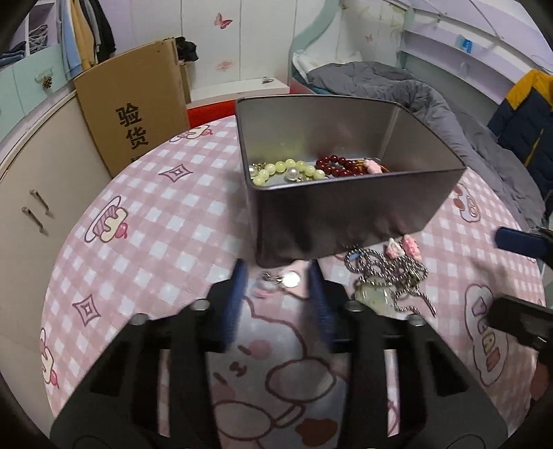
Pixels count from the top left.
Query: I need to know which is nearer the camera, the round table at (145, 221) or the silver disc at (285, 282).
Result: silver disc
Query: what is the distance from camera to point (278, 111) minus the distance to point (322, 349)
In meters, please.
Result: 0.047
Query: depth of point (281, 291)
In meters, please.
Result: 0.118
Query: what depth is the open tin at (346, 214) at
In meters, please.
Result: 0.100
